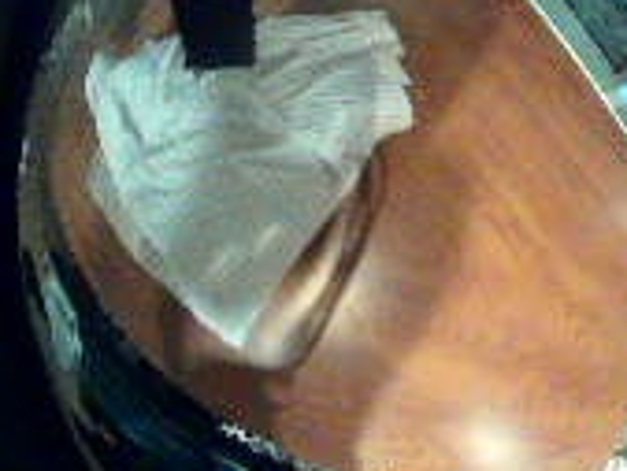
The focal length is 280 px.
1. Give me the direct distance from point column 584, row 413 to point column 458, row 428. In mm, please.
243 mm
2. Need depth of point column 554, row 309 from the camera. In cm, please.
25.6 cm
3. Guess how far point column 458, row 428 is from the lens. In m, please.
0.280 m
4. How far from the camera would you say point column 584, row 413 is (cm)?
26.7 cm
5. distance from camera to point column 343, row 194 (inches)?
9.5 in
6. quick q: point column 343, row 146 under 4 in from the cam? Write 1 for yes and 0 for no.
0
